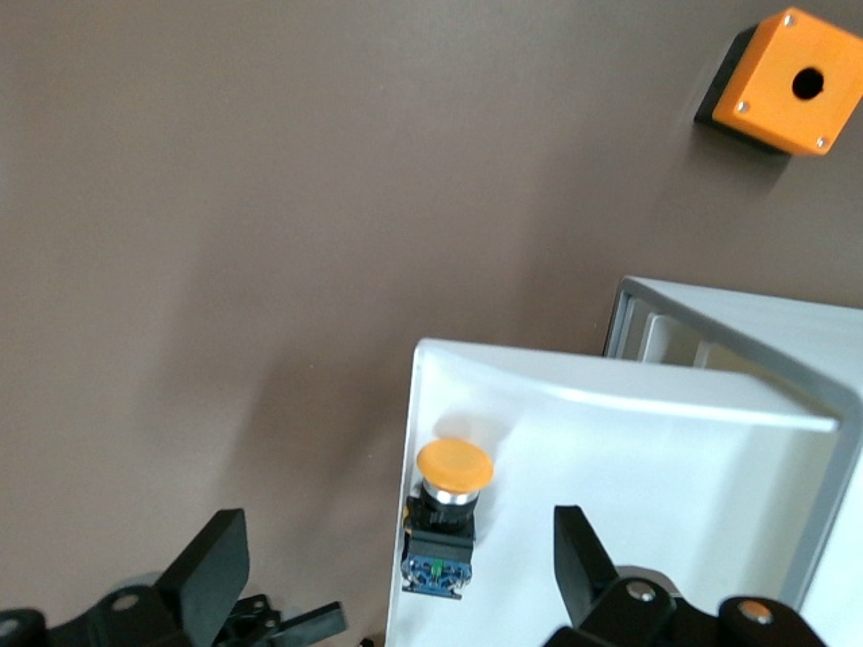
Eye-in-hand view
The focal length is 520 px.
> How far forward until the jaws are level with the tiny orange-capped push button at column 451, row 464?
Approximately 9.3 cm.
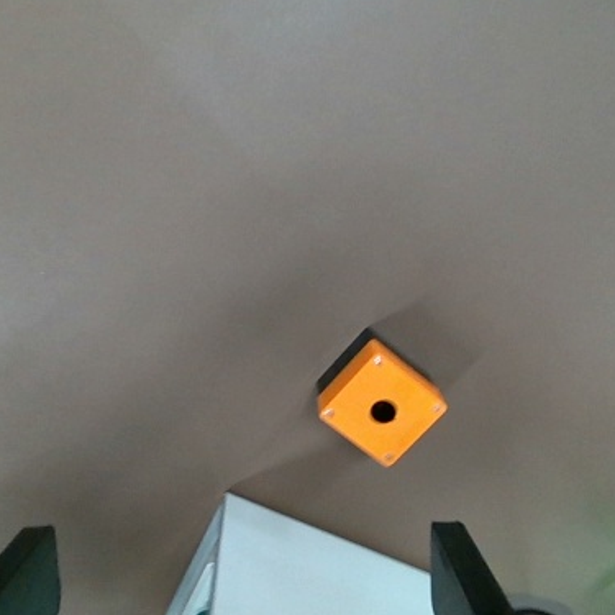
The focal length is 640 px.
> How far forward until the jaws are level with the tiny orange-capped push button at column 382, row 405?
Approximately 35.2 cm.
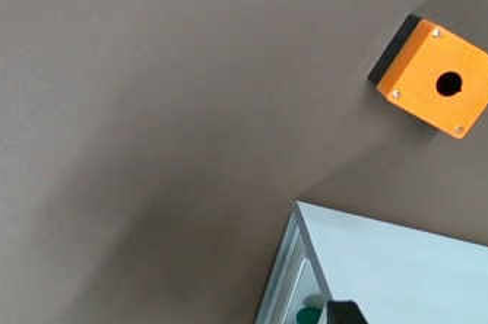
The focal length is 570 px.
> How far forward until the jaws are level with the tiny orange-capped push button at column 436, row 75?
Approximately 30.1 cm.
